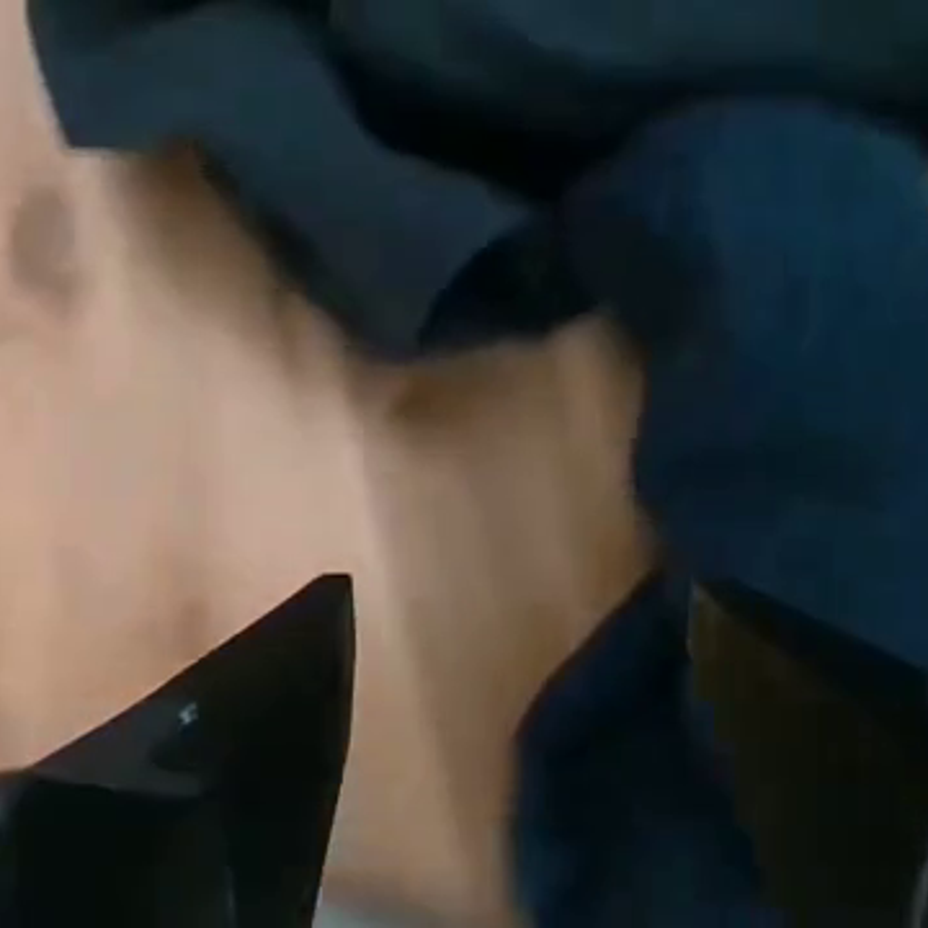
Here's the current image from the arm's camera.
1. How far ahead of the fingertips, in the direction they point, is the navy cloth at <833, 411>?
0.041 m
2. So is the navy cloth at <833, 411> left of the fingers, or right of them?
right
